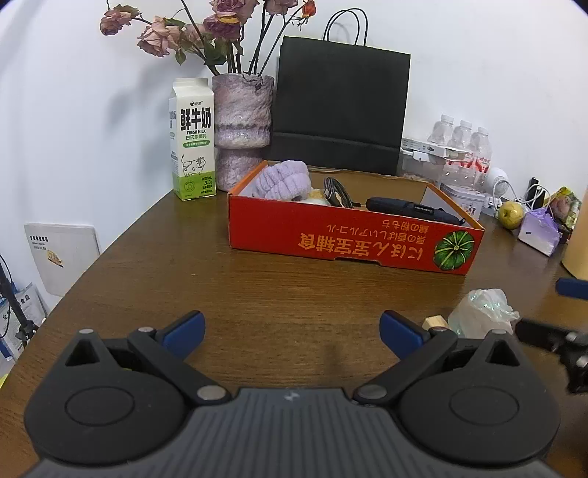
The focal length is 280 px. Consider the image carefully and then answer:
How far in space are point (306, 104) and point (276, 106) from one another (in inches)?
2.18

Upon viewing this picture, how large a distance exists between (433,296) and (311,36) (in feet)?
1.89

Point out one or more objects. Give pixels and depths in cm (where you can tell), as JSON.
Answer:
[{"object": "dark blue pouch", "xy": [412, 211]}, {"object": "crumpled clear iridescent wrap", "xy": [483, 313]}, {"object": "red cardboard box", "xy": [353, 239], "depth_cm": 31.5}, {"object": "black paper bag", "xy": [340, 107], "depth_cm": 46.7}, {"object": "milk carton", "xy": [192, 140], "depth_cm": 44.4}]

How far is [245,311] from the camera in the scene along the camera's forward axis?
246mm

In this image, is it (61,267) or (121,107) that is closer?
(121,107)

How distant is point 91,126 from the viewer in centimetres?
55.1

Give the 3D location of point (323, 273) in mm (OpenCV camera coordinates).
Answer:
(35, 32, 310)

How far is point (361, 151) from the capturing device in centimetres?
50.0

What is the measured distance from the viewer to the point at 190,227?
392 mm

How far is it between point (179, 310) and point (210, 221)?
0.660ft

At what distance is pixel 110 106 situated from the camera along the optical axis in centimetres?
53.4

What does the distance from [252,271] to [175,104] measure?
33.2 centimetres

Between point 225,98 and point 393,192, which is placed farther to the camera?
point 393,192

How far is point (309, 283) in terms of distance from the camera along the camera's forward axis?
29.3 cm

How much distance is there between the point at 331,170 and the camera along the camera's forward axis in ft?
1.64

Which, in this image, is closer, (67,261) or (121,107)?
(121,107)

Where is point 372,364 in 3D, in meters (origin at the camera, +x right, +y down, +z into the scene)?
(0.064, 0.096, 0.199)

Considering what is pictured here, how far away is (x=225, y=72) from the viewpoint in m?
0.48
